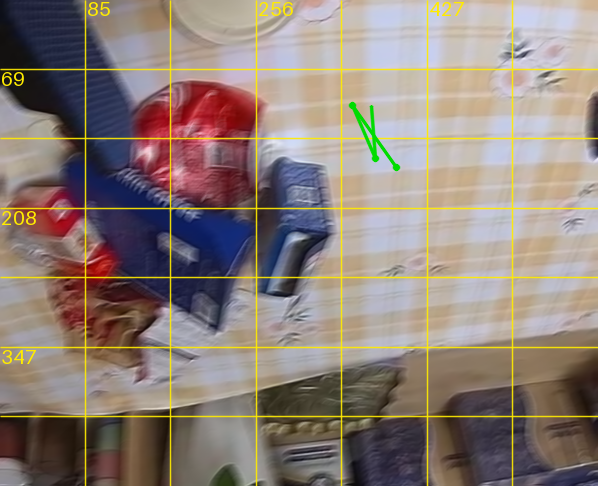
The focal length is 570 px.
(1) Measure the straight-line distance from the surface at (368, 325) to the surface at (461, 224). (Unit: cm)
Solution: 18.0
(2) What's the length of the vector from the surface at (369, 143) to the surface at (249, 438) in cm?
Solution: 45.2
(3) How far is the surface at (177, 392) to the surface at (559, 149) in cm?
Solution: 54.2
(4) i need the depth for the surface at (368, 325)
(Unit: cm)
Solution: 65.2
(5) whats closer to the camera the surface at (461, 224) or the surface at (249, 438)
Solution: surface at (461, 224)
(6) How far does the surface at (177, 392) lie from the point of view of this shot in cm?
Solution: 71.3
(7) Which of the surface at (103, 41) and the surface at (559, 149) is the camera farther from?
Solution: surface at (559, 149)
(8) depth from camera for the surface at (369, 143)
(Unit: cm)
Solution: 46.1
